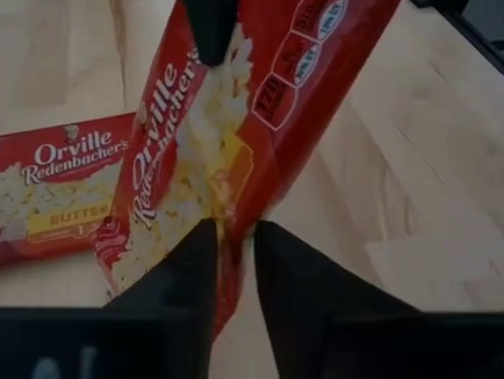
Before approaching the popcorn bag seen at (231, 119), the arm must first move 3 millimetres left and 33 millimetres up.
The popcorn bag seen at (231, 119) is at a depth of 109 millimetres.
